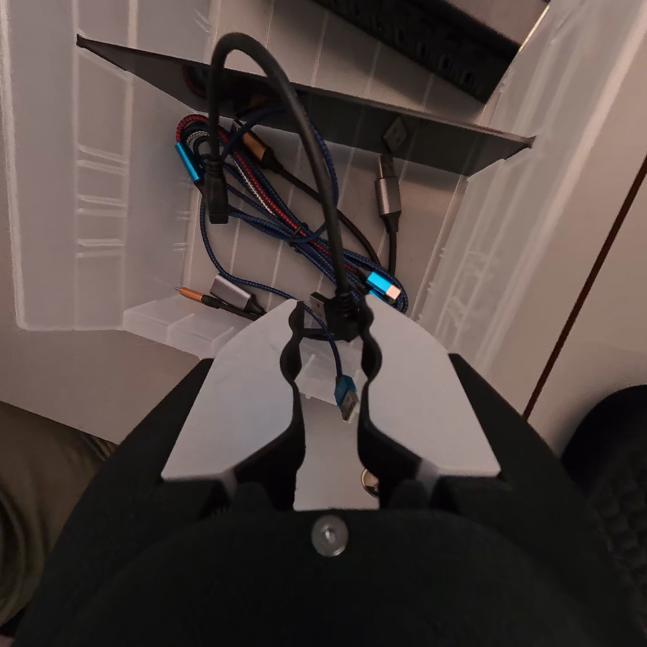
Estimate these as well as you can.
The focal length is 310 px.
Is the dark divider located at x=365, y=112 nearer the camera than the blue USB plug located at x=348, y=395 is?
Yes
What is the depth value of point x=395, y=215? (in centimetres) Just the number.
18.5
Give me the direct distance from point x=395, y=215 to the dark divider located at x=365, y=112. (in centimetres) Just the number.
6.7
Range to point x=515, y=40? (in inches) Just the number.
4.7
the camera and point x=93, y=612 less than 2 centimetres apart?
No
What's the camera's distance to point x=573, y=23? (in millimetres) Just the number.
106
